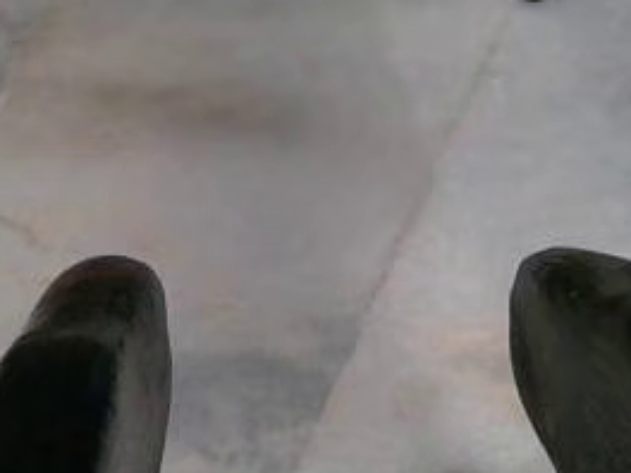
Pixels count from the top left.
Which one is deeper in the image, point <414, 338> or point <154, 455>? -> point <414, 338>
Which one is deeper in the image, point <115, 137> or point <567, 447>? -> point <115, 137>
Please report the distance between the lens and point <395, 53>. (in m) A rough figure will do. -> 0.71 m
Guess how far point <366, 304> is from the lens. (in m) A rough figure will do. -> 0.68 m
Give me the direct distance from point <567, 447> to point <414, 338>. (in m) A rough figure will do. -> 0.58 m
What's the depth of point <550, 65> in this frame? (in m) A rough figure will do. -> 0.69 m
What's the as-the-crow-flies distance from point <115, 137> to point <550, 65>? (in m) A rough figure will do. -> 0.32 m
